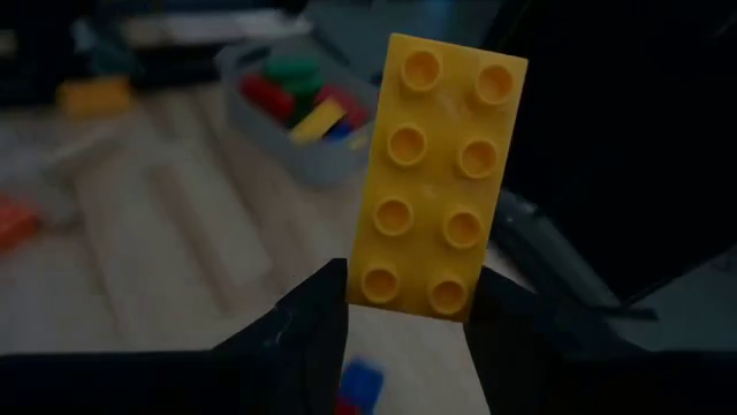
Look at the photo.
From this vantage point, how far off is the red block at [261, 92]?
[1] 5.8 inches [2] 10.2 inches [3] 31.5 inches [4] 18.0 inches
4
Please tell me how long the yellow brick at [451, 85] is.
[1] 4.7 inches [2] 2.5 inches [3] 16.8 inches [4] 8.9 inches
2
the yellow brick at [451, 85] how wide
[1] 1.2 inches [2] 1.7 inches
1
